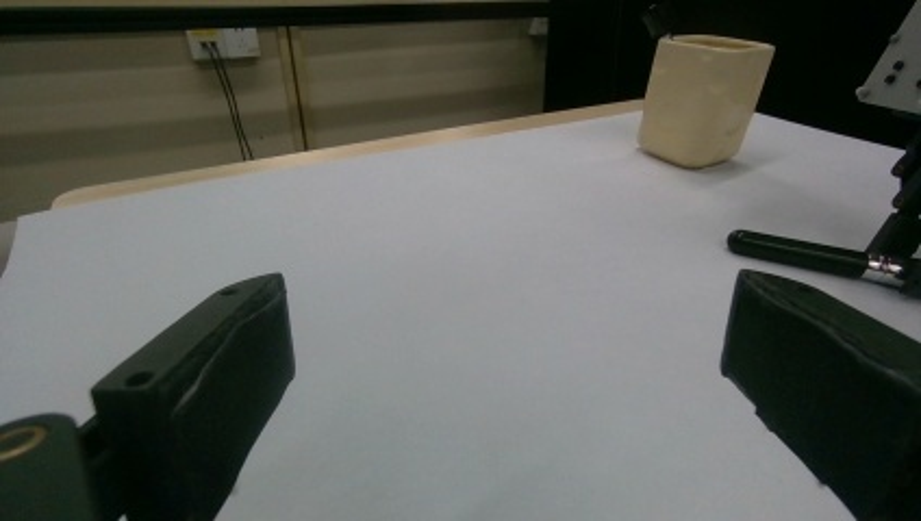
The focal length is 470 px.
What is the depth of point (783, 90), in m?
1.017
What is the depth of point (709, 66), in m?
0.403
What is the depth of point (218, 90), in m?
1.296
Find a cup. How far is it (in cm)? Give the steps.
Position in the image: (709, 74)
Endpoints: (647, 87), (753, 112)
Apparent size = sqrt((753 - 647)**2 + (112 - 87)**2) = 109 px
Real size ~ 9.8 cm
Depth = focal length * real size / apparent size = 470 * 9.8 / 109 = 42.3 cm
